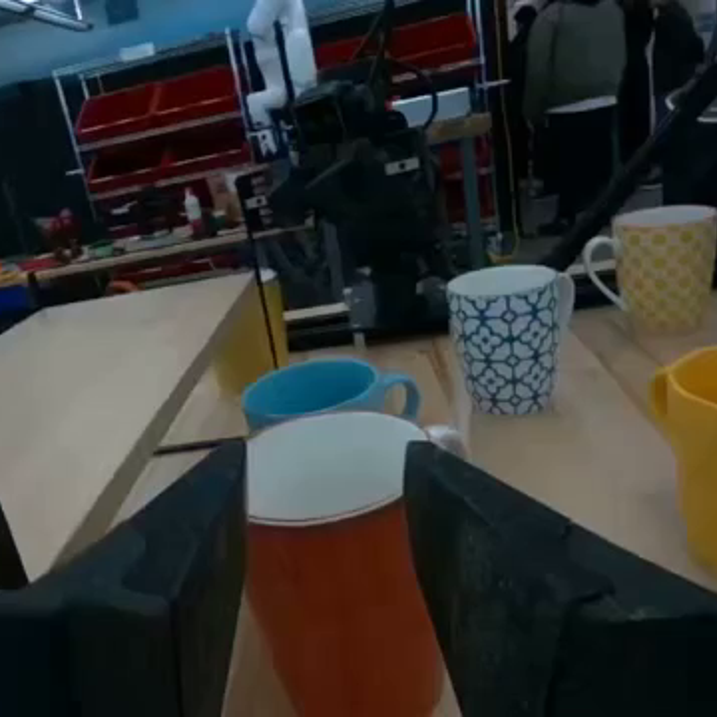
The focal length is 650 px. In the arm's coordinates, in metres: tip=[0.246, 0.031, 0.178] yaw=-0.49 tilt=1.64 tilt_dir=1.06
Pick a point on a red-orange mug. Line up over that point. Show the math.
Red-orange mug: at (323, 568)
Where the gripper would land: (376, 690)
Gap right in the picture ~ -0.010 m
Gap up in the picture ~ 0.099 m
Picture right, in the arm's axes = (cos(yaw), sin(yaw)) = (cos(-0.49), sin(-0.49)) = (0.882, -0.471)
Picture up, in the arm's axes = (-sin(yaw), cos(yaw)) = (0.471, 0.882)
Move = gap right * picture right + gap up * picture up = -0.010 * (0.882, -0.471) + 0.099 * (0.471, 0.882) = (0.038, 0.092) m
Target = tip + move = (0.246, 0.031) + (0.038, 0.092) = (0.284, 0.123) m
Length of the move = sqrt(0.038**2 + 0.092**2) = 0.100 m
Lined up before the move (within 0.02 m)? 0.100 >= 0.02, so no
